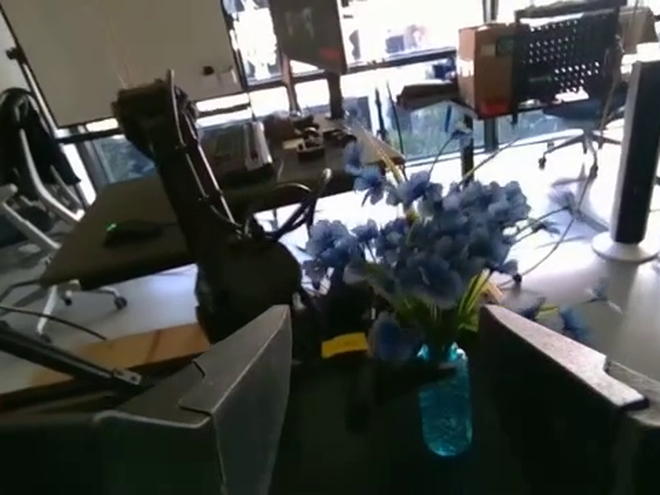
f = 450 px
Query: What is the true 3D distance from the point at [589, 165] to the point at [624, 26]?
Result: 4.2ft
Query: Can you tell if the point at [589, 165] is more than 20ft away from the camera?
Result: no
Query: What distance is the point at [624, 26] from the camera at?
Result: 6.6ft
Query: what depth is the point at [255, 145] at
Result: 3.5ft
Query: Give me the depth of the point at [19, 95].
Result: 7.1ft
